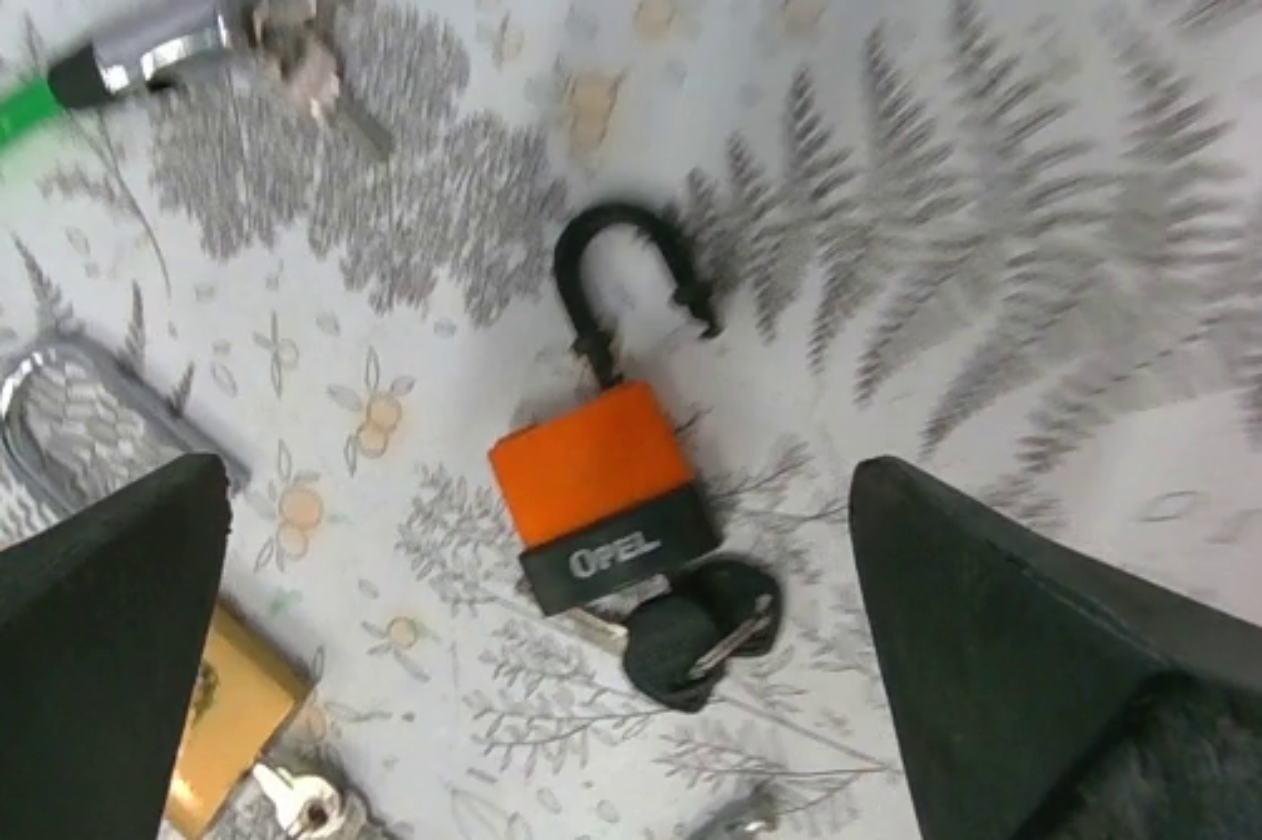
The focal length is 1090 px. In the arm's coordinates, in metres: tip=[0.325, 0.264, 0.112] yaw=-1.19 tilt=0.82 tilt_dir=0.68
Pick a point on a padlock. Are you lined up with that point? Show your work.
Padlock: at (598, 482)
Where the gripper would land if lowered vertically: (691, 382)
Offset right in the image: about -0.017 m
Offset up in the image: about -0.021 m
Image right, in the arm's axes = (cos(yaw), sin(yaw)) = (cos(-1.19), sin(-1.19)) = (0.372, -0.928)
Image up, in the arm's axes = (-sin(yaw), cos(yaw)) = (0.928, 0.372)
Move = offset right * image right + offset up * image up = -0.017 * (0.372, -0.928) + (-0.021) * (0.928, 0.372) = (-0.026, 0.008) m
New position = tip + move = (0.325, 0.264) + (-0.026, 0.008) = (0.299, 0.272) m
Length of the move = sqrt((-0.026)^2 + 0.008^2) = 0.027 m
Lined up (within 0.02 m)? 0.027 >= 0.02, so no
